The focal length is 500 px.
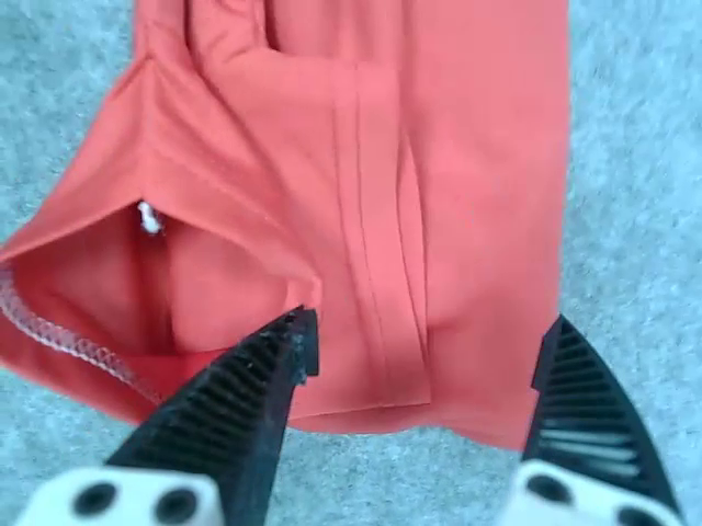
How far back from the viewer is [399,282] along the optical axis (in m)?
0.157

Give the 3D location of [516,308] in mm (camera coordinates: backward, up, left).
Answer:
(-163, -17, -56)

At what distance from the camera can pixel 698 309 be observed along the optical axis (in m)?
0.202

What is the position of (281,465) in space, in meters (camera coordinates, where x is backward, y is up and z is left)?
(-0.219, -0.092, 0.028)

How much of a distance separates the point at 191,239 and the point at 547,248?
113 mm

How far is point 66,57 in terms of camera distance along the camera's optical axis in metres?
0.148

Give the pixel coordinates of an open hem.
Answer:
[66,330]

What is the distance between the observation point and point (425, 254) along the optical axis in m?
0.159

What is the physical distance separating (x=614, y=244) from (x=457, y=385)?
0.265 ft

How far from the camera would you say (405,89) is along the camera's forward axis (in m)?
0.150

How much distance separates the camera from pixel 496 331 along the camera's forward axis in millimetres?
165

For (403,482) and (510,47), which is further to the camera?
(403,482)

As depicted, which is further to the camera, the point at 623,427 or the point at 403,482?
the point at 403,482

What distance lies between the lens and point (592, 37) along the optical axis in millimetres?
156

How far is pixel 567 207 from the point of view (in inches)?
7.05

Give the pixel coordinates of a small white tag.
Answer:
(149, 216)

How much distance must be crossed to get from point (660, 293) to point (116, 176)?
0.199m

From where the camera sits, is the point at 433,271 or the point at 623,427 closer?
the point at 623,427
